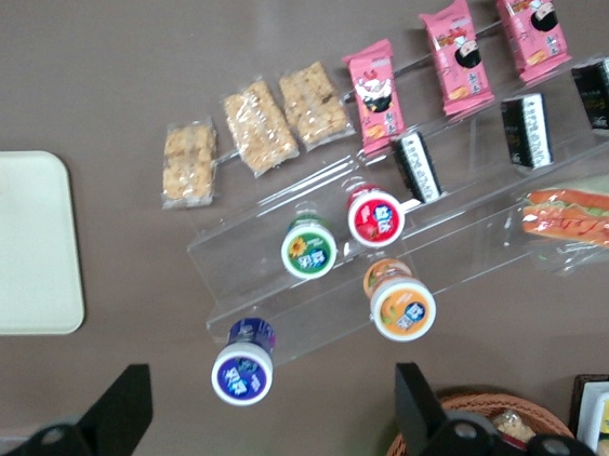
the green gum width (real): 5.5cm.
the green gum distance from viewpoint: 42.0cm.
